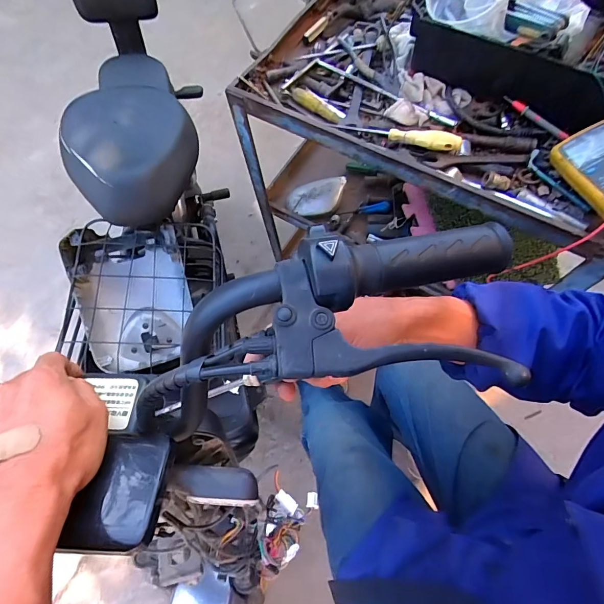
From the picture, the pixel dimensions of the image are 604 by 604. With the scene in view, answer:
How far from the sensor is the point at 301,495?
1044 millimetres

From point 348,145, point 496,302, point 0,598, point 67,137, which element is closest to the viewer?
point 0,598

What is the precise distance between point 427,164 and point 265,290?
43.3 centimetres

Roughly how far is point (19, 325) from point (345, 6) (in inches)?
50.75

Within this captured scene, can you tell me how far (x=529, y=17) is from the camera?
21.82 inches

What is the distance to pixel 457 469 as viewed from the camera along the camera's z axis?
54.5 cm

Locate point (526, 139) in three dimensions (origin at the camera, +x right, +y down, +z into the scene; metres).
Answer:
(0.334, -0.242, 0.574)

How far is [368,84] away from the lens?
64.9cm

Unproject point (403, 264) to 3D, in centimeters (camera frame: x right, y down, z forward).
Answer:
(6.6, -2.4, 25.2)

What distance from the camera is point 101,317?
76.7 centimetres

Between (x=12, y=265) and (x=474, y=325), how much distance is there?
150.8 centimetres

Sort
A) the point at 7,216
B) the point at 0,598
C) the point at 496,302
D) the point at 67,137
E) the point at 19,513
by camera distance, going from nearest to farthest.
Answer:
the point at 0,598 → the point at 19,513 → the point at 496,302 → the point at 67,137 → the point at 7,216

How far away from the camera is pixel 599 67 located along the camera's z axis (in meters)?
0.59

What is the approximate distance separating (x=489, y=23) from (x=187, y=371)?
64.0cm

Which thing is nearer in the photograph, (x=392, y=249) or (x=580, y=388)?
(x=392, y=249)

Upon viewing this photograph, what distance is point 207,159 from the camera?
1.44 meters

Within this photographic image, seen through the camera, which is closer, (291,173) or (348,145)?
(348,145)

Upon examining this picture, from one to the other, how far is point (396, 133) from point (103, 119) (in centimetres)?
49.7

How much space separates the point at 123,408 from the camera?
0.34 metres

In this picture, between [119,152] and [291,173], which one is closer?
[119,152]

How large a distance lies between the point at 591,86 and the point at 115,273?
84.4 cm

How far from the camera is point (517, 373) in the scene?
0.23m

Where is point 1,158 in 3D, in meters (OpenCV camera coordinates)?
(-1.190, -0.567, 1.523)
